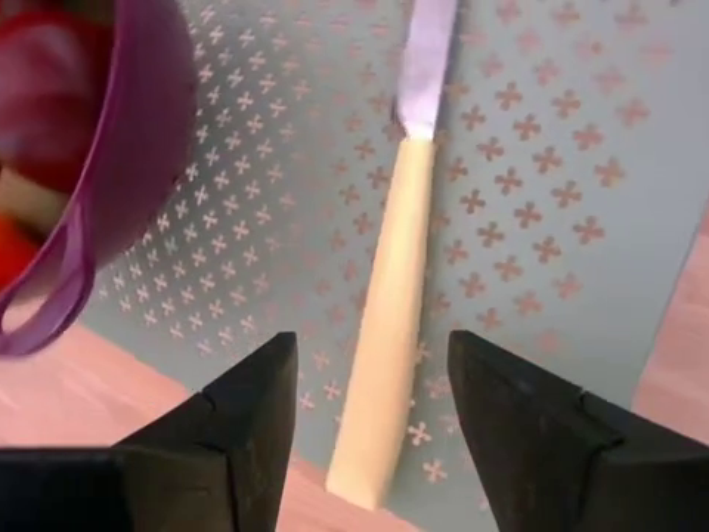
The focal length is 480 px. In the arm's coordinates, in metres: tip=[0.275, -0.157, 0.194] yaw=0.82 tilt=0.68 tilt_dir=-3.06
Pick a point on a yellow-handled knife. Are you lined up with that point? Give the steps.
Yellow-handled knife: pixel (396, 296)
Where the gripper would land, going straight down: (427, 341)
Error right in the image ≈ -0.007 m
Error up in the image ≈ 0.014 m
Image right, in the arm's axes = (cos(yaw), sin(yaw)) = (cos(0.82), sin(0.82)) = (0.682, 0.731)
Image up, in the arm's axes = (-sin(yaw), cos(yaw)) = (-0.731, 0.682)
Move = error right · image right + error up · image up = -0.007 · (0.682, 0.731) + 0.014 · (-0.731, 0.682) = (-0.015, 0.004) m
New position = tip + move = (0.275, -0.157) + (-0.015, 0.004) = (0.260, -0.153) m
Length of the move = √((-0.015)² + 0.004²) = 0.016 m
Lined up (within 0.02 m)? 0.016 < 0.02, so yes
